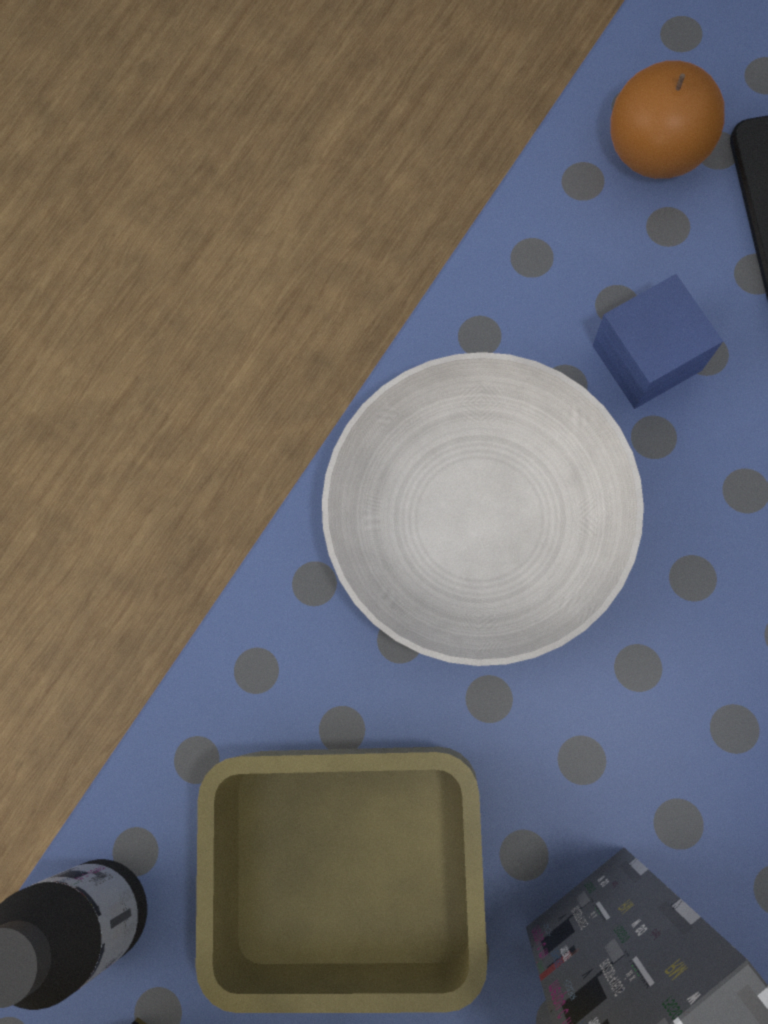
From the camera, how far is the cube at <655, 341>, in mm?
About 468 mm
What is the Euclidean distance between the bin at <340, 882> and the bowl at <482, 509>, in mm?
About 203 mm
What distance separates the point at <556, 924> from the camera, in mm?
About 425 mm
